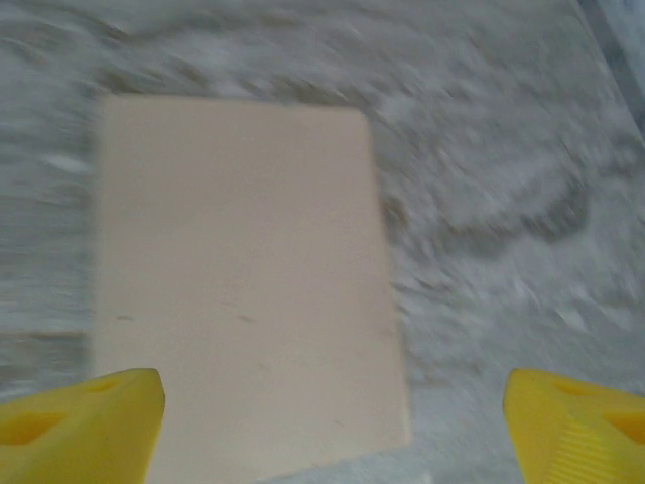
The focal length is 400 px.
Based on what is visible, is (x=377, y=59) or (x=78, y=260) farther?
(x=377, y=59)

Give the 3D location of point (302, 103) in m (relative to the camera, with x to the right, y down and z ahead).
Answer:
(-0.025, -0.140, 0.396)

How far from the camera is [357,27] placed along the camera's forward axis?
44.3cm

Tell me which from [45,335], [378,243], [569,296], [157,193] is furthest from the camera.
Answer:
[569,296]

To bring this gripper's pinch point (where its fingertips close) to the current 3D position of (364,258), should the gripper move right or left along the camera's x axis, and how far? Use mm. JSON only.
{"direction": "right", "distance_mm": 33}

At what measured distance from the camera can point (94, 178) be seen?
0.321 m

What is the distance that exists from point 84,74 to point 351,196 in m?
0.261

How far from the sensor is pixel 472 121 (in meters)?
0.452

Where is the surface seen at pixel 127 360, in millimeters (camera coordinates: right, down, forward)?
(-149, 88, 293)

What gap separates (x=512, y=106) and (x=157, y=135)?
402 mm

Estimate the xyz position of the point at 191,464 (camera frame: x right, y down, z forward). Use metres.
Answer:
(-0.099, 0.163, 0.287)

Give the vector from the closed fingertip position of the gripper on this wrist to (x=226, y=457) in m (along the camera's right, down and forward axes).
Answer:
(-0.077, 0.126, 0.202)

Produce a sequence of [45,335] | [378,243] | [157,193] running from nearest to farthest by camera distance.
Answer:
[45,335] → [157,193] → [378,243]

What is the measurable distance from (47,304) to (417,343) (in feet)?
0.989

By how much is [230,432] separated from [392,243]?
21.4 cm

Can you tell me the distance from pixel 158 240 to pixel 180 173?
6.2 cm

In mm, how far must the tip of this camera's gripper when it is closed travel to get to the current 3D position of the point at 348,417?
259

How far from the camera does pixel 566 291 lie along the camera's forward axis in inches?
16.66

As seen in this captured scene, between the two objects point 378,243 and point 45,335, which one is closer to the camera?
point 45,335

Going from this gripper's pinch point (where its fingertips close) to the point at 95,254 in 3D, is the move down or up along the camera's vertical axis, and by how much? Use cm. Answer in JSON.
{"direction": "up", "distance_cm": 2.6}

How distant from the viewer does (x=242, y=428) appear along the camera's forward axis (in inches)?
11.92

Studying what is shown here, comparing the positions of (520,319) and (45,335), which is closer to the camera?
(45,335)

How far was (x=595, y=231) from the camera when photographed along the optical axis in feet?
1.503

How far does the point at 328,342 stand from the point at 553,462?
0.888 feet

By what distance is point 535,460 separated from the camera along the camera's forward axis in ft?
0.264

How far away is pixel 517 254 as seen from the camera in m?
0.419

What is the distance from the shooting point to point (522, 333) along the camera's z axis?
0.394 metres
